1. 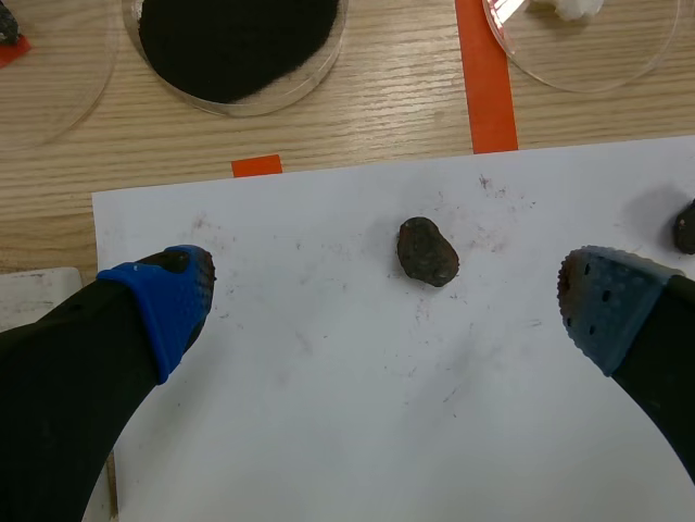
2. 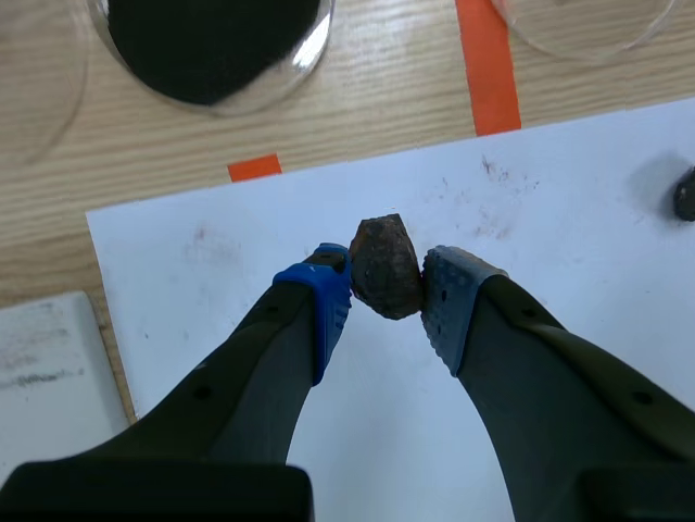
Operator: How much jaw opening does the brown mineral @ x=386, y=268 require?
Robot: 2.2 centimeters
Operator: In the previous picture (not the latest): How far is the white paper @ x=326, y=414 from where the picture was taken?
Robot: Close to 17.5 centimeters.
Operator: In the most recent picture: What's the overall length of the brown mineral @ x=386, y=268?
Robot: About 3.3 centimeters.
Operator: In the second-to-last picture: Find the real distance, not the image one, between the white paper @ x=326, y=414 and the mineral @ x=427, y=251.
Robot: Approximately 7.9 centimeters.
